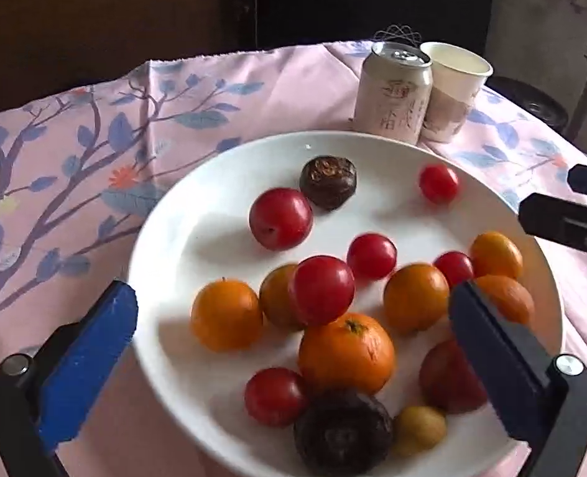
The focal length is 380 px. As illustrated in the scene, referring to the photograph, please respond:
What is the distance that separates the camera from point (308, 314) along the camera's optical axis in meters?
0.164

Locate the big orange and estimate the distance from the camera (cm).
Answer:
(346, 352), 16.0 cm

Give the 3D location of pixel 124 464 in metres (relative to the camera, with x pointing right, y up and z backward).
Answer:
(-0.080, -0.113, -0.149)

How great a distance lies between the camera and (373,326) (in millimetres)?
173

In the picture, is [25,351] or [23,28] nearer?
[25,351]

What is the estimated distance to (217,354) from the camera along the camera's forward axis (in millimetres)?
190

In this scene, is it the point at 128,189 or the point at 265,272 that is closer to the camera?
the point at 265,272

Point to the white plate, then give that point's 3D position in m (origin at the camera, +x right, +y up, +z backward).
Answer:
(174,249), at (-0.070, -0.007, -0.219)

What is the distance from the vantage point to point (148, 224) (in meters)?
0.211

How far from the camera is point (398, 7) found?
1.000 metres

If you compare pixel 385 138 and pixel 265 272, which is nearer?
pixel 265 272

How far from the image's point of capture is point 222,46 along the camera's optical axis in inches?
36.59

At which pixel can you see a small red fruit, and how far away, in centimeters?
(439, 183), 26.2 centimeters

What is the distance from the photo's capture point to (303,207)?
229 mm

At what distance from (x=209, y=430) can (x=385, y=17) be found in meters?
1.183

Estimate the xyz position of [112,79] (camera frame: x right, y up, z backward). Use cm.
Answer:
(-47.3, 39.6, -84.8)

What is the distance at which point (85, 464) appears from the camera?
145 millimetres

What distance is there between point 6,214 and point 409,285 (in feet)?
0.978

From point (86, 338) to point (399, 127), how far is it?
0.295m

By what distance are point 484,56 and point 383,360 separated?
1589 mm

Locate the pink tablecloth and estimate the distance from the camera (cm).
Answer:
(6, 168), 27.6 cm
